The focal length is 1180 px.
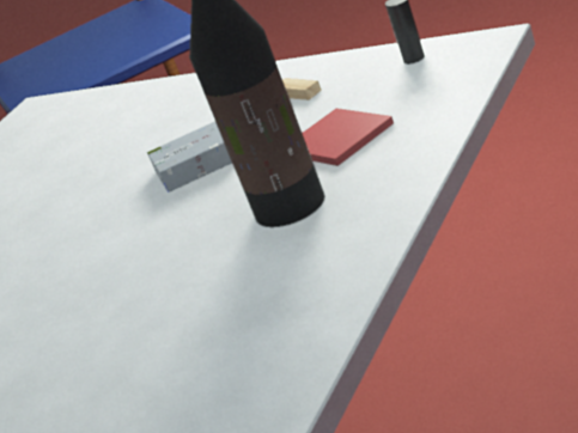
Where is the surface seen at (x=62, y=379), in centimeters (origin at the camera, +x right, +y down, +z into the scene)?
(-20.5, 14.8, 107.1)

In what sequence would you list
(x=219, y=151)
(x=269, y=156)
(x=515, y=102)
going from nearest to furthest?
1. (x=269, y=156)
2. (x=219, y=151)
3. (x=515, y=102)

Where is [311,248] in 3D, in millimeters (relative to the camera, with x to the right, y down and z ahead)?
(22, 30, 1124)

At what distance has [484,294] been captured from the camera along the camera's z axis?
210.3 centimetres

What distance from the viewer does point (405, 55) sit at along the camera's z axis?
141.7cm

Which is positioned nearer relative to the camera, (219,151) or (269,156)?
(269,156)

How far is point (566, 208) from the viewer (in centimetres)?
225.3

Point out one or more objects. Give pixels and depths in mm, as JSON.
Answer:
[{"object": "cylinder", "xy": [405, 29], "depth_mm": 1398}, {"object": "block", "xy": [302, 87], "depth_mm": 1430}, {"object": "tile", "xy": [344, 134], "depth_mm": 1292}, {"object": "box", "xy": [189, 157], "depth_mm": 1332}]

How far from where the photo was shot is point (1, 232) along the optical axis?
4.591 feet

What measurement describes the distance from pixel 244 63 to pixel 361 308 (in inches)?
10.19

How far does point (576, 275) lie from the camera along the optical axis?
6.759 ft

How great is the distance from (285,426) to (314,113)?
56.5cm

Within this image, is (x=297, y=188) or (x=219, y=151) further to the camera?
(x=219, y=151)

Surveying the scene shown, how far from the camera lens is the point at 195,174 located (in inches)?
52.74

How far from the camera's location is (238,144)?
1141mm

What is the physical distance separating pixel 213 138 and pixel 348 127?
16.1cm

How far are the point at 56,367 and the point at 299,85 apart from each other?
511 mm

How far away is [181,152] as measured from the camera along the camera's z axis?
4.435 ft
